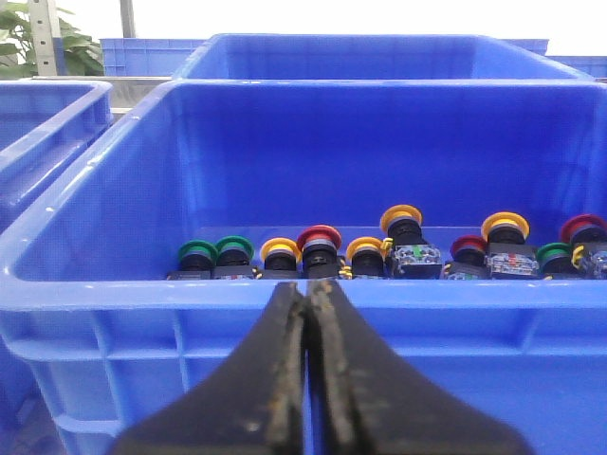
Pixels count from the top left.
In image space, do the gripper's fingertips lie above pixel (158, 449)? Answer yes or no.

Yes

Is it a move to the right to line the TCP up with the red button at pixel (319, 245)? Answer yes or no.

Yes

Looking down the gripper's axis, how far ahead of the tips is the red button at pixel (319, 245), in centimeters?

~27.7 centimeters

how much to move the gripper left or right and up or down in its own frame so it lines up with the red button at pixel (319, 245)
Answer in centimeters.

Right: 1.8 centimeters, down: 10.3 centimeters

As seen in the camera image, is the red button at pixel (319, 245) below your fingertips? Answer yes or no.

No

